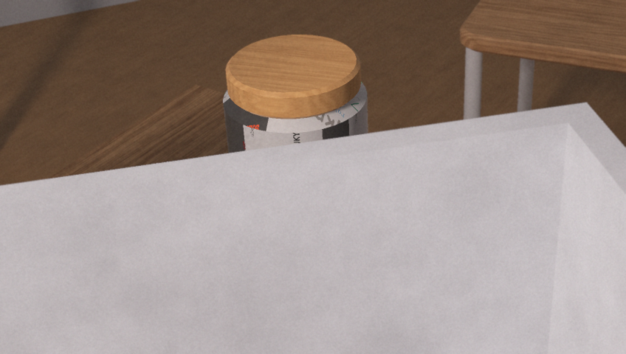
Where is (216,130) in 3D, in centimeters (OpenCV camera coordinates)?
(-6.9, -3.3, 79.5)

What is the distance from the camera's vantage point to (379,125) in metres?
2.455

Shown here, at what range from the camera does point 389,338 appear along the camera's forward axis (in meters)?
0.382

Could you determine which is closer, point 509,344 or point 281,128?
point 509,344

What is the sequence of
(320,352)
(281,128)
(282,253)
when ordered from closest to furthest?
(282,253) → (320,352) → (281,128)

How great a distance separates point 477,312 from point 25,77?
2.496 meters

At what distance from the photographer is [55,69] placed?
2.766 m

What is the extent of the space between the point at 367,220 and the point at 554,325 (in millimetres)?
85

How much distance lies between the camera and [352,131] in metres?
0.560

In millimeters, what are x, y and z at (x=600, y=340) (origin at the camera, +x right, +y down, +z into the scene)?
(91, 51, 348)

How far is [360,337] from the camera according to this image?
1.243ft

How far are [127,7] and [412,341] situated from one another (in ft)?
9.174

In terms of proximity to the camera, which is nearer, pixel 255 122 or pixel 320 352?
pixel 320 352

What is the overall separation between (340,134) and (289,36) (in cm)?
7.1

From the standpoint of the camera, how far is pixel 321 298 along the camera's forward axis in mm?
366

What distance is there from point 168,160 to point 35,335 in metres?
0.417

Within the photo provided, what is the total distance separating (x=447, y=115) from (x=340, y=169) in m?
2.163

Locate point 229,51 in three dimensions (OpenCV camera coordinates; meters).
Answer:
(-0.211, -0.317, 2.804)

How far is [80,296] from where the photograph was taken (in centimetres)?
34.7

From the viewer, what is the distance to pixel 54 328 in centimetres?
35.2

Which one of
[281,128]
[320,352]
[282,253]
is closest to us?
[282,253]

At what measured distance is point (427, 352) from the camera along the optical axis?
0.388 metres

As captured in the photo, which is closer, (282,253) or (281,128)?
(282,253)
